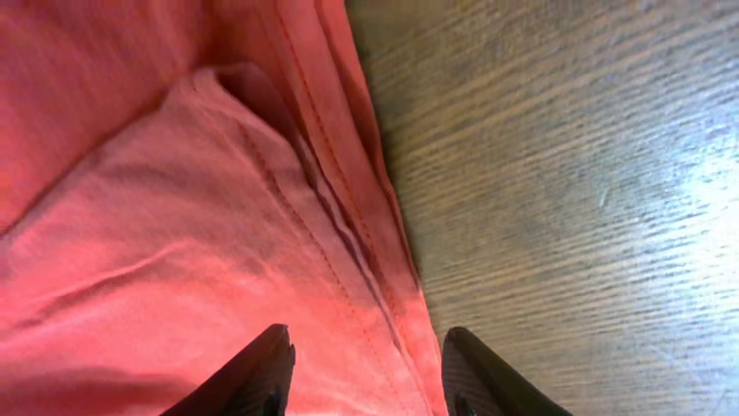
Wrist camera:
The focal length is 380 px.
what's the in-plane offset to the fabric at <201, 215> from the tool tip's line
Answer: Left 0.05 m, up 0.02 m
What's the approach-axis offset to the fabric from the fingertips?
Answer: 0.04 m
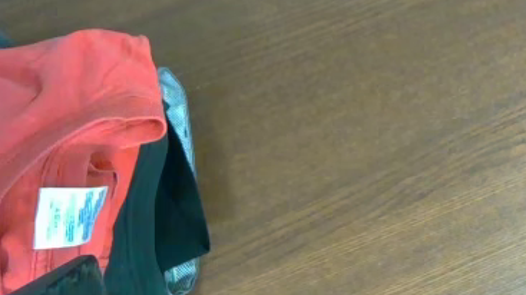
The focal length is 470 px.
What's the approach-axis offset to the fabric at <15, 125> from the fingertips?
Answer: 0.18 m
